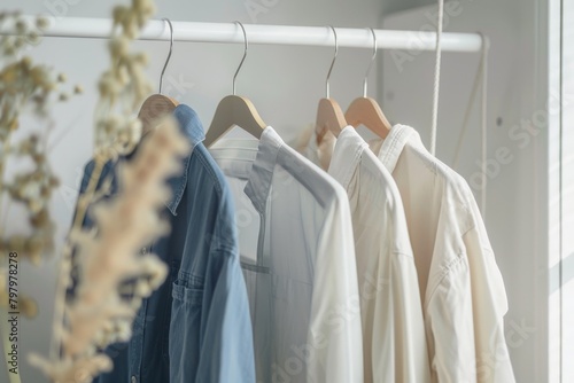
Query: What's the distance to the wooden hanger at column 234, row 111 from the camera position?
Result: 166.3 centimetres
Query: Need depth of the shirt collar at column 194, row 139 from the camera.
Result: 155.9 centimetres
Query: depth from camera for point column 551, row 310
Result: 175.8 centimetres
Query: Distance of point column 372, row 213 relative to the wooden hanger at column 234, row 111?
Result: 25.1 centimetres
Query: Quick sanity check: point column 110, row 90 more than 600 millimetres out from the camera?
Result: Yes
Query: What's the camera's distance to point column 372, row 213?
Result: 156.4 centimetres
